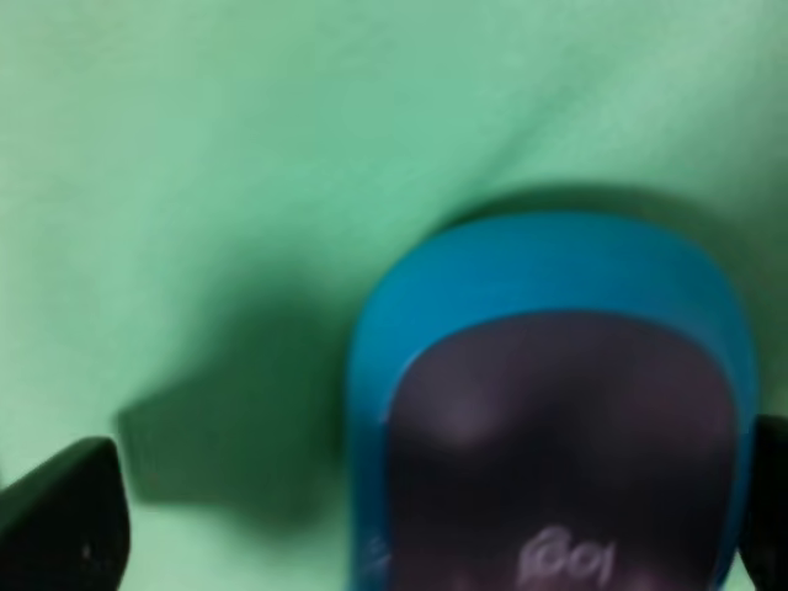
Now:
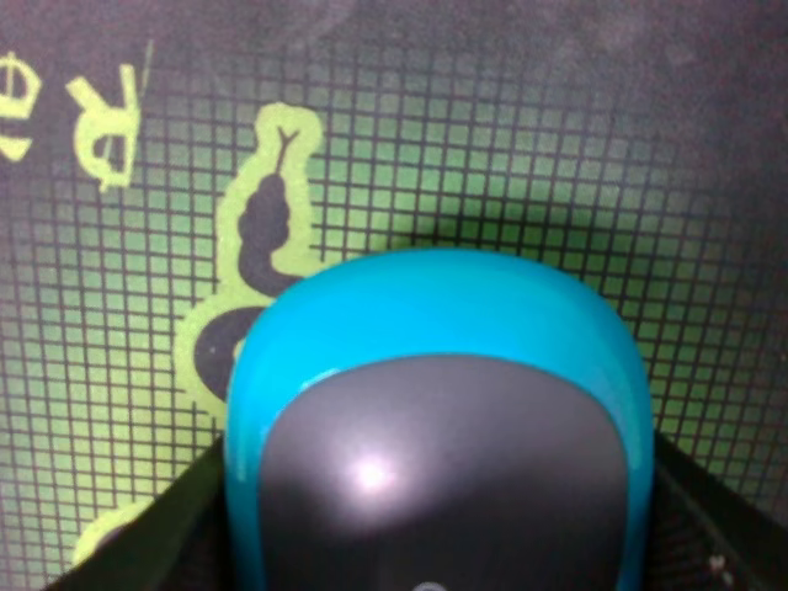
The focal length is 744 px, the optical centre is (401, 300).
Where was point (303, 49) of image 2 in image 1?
out of view
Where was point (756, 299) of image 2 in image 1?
out of view
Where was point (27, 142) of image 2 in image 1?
out of view
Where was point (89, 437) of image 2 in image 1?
out of view
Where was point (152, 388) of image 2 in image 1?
out of view
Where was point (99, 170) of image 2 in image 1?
out of view
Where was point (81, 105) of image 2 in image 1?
out of view
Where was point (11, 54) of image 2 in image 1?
out of view
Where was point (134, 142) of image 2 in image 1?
out of view
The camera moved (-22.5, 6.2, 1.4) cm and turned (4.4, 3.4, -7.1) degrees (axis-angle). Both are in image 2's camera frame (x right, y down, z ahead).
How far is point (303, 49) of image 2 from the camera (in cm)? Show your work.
In image 1: out of view, so can't triangulate
Depth: about 11.2 cm
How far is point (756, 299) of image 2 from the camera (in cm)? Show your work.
In image 1: out of view, so can't triangulate
Depth: about 12.6 cm
